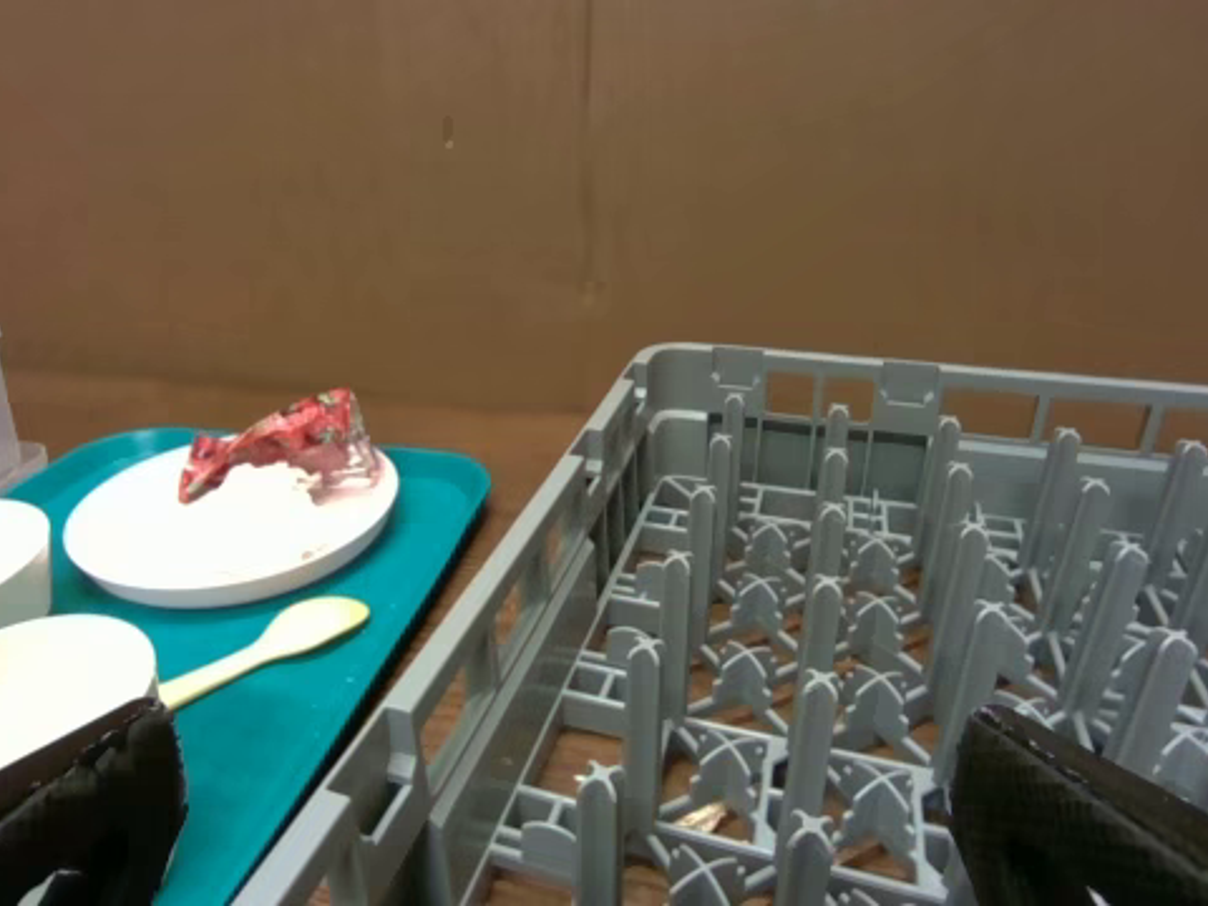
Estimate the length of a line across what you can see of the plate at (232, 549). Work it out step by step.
Actual size ≈ 18.1 cm
Opposite edges: (66, 524), (378, 532)
Size in the image = √((378 - 66)² + (532 - 524)²) = 312 px
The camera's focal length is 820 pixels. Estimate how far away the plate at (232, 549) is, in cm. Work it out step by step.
Depth = focal length × actual size / size in the image = 820 × 18.1 / 312 = 47.6 cm
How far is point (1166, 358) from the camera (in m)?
0.52
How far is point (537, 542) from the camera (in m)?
0.30
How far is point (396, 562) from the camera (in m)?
0.46
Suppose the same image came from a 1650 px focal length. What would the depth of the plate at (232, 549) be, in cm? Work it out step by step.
Depth = focal length × actual size / size in the image = 1650 × 18.1 / 312 = 95.7 cm
